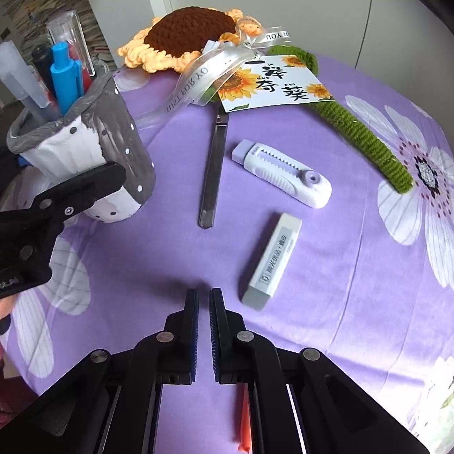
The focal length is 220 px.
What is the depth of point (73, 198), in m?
0.093
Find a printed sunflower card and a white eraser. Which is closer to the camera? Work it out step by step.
Printed sunflower card: at (274, 85), depth ≈ 15.8 cm
White eraser: at (274, 262), depth ≈ 12.6 cm
Comparison: 12.6 < 15.8
Closer: white eraser
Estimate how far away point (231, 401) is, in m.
0.109
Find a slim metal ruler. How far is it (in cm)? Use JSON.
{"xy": [214, 167], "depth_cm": 16.3}
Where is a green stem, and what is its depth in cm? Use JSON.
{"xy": [361, 139], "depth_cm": 14.3}
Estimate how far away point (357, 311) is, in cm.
11.5
